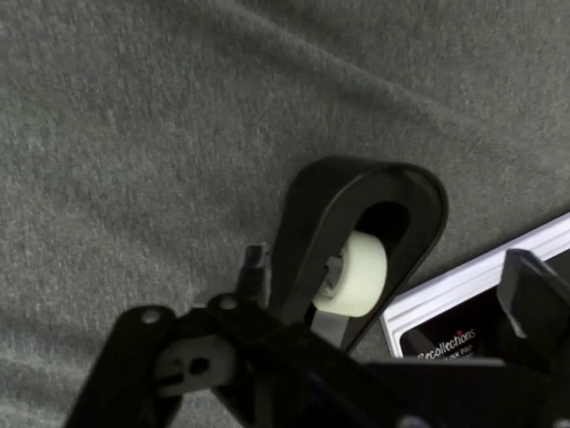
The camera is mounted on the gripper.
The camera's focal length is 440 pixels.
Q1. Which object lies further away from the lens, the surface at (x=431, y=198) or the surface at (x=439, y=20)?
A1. The surface at (x=439, y=20)

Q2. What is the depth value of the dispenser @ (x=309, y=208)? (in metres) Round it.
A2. 0.21 meters

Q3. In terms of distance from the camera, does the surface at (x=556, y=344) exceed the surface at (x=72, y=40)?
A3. No

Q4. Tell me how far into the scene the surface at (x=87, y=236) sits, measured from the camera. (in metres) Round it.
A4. 0.23 meters

